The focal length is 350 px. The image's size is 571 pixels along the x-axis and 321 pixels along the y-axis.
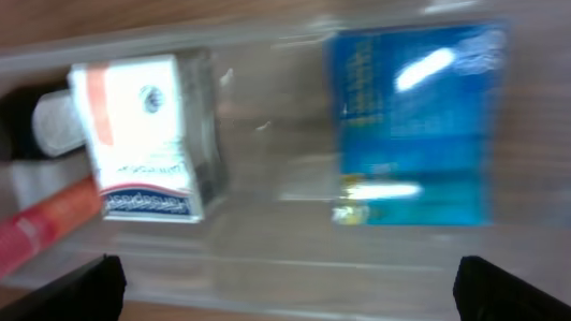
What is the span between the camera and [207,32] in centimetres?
23.1

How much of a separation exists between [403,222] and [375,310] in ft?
0.358

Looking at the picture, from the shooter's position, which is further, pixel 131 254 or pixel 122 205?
pixel 131 254

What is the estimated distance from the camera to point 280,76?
229mm

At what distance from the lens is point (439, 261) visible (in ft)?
0.819

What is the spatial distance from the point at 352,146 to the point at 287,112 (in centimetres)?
6.1

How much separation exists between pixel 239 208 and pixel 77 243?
0.581 ft

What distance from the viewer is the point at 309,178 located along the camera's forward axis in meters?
0.250

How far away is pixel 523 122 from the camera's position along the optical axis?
8.09 inches

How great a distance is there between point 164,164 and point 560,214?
0.825 ft

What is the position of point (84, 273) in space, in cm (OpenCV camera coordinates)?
(-4.6, 2.6, 8.0)

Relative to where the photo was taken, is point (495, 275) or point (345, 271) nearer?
point (495, 275)

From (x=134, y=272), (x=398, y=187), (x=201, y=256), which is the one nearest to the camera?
(x=398, y=187)

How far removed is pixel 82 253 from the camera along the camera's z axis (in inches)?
13.19

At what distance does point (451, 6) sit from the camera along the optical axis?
193mm

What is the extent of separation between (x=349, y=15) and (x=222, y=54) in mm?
87

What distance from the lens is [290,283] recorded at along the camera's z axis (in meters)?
0.289

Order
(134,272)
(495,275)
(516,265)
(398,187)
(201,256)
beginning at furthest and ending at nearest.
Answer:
(134,272), (201,256), (516,265), (398,187), (495,275)

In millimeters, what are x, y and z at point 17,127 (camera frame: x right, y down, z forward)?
(-155, -19, 199)

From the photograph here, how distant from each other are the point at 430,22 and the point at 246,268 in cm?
22.8

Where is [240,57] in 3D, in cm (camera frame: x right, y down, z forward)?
(-3.0, -6.9, 23.1)

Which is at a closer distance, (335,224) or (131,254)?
(335,224)

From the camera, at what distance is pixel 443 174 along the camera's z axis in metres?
0.189
